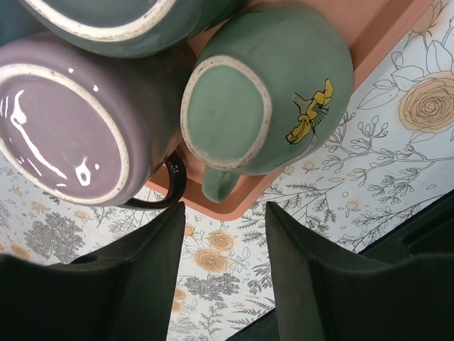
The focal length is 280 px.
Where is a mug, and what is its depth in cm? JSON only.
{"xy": [267, 95], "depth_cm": 10.5}
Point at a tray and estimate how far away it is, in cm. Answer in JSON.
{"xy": [372, 25], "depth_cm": 14.4}
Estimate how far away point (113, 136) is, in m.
0.115
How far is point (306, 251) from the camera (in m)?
0.084
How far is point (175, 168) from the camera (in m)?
0.211
